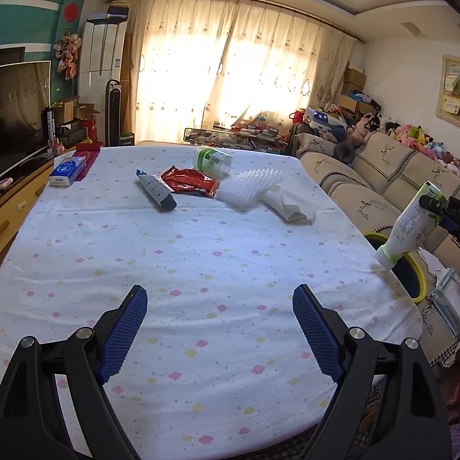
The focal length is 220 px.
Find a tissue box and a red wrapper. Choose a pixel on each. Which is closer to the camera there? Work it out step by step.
Tissue box: pixel (67, 171), depth ≈ 33.5 cm
Red wrapper: pixel (187, 179), depth ≈ 38.2 cm
Depths: 33.5 < 38.2
Closer to the camera: tissue box
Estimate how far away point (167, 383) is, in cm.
13.9
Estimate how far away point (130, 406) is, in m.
0.116
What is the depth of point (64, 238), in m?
0.239
